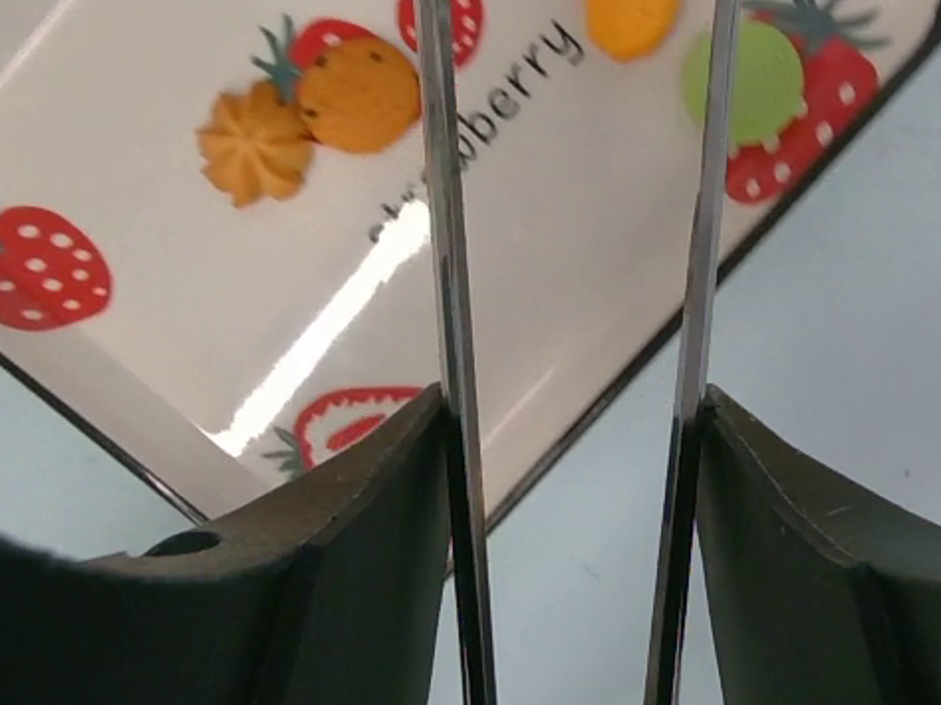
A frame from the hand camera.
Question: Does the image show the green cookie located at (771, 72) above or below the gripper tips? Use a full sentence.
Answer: The green cookie located at (771, 72) appears above the gripper tips in the image.

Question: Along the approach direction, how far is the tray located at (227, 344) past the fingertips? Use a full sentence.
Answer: The approach depth from the fingertips to the tray located at (227, 344) is about 9.6 cm.

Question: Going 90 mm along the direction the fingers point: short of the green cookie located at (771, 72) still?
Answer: yes

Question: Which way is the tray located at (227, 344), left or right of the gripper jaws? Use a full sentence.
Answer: The tray located at (227, 344) is positioned to the gripper's left.

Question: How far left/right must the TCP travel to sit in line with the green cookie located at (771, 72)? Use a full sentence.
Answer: The TCP must translate sideways to align with the green cookie located at (771, 72), by 7.2 cm right.

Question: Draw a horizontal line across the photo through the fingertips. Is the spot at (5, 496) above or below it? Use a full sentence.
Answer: In the photo, the spot at (5, 496) is below the fingertips.

